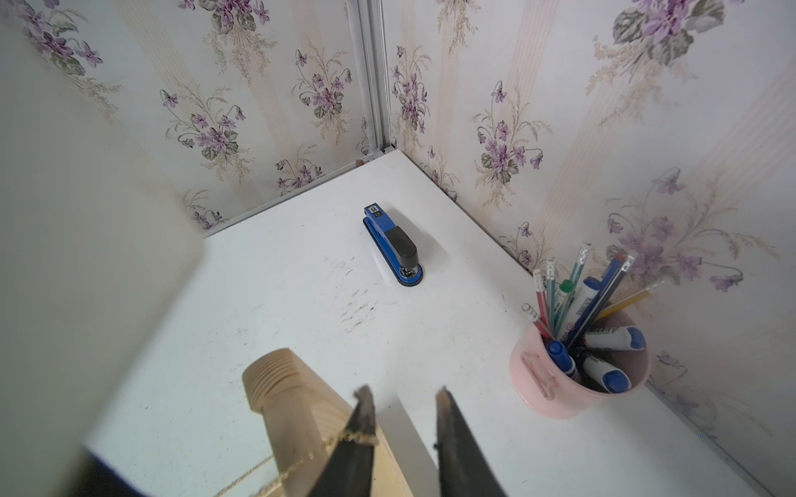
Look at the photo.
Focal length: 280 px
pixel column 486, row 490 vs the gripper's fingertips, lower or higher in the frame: lower
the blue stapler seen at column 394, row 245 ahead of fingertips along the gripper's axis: 30.5 cm
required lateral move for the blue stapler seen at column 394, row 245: left
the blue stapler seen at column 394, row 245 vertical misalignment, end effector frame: down 9.4 cm
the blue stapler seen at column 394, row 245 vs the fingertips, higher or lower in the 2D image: higher
